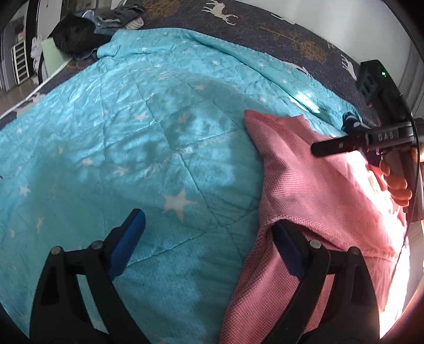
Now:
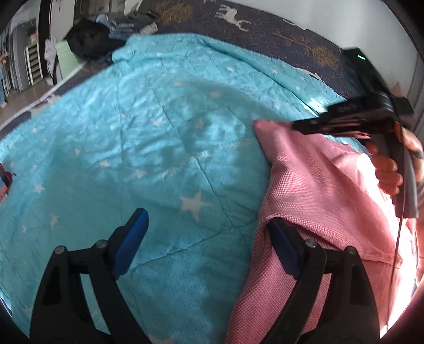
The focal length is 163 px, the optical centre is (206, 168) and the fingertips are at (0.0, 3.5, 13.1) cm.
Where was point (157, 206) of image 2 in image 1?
[140, 204]
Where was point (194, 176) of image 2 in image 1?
[177, 173]
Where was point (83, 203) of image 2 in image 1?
[66, 203]
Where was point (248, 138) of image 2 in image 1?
[234, 132]
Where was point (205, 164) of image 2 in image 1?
[189, 160]
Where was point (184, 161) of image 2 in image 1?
[168, 157]
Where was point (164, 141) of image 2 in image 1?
[147, 136]
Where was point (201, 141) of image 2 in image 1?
[185, 136]
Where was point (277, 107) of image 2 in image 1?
[263, 99]
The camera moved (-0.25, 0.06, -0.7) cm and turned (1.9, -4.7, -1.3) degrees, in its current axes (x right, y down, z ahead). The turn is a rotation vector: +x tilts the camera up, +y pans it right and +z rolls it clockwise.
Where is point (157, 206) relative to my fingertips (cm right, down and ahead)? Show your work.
In image 1: (140, 204)
Lens distortion: small
Without the rotation = (140, 204) rotated by (-1.9, 4.7, 1.3) degrees = (154, 207)
Disparity in x = 154 - 157 = -3 px, too small to triangulate
Depth: about 13.8 cm
Right of the camera: about -4.4 cm
Down from the camera: about 3.3 cm
From the fingertips = (right, down, depth) - fingertips = (-4.4, 3.3, 13.8) - (0.0, 3.5, 13.1) = (-4.4, -0.2, 0.7) cm
Is that point where the fingertips would close? maybe
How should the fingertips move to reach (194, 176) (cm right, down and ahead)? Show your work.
In image 1: (177, 173)
Lens distortion: small
Without the rotation = (177, 173) rotated by (-1.9, 4.7, 1.3) degrees = (190, 178)
Disparity in x = 190 - 194 = -4 px, too small to triangulate
Depth: about 15.8 cm
Right of the camera = (x - centre x) * depth / focal length = (194 - 206) * 15.8 / 163 = -1.2 cm
Down from the camera = (y - centre y) * depth / focal length = (176 - 168) * 15.8 / 163 = 0.8 cm
From the fingertips = (right, down, depth) - fingertips = (-1.2, 0.8, 15.8) - (0.0, 3.5, 13.1) = (-1.2, -2.7, 2.7) cm
Is that point where the fingertips would close? no
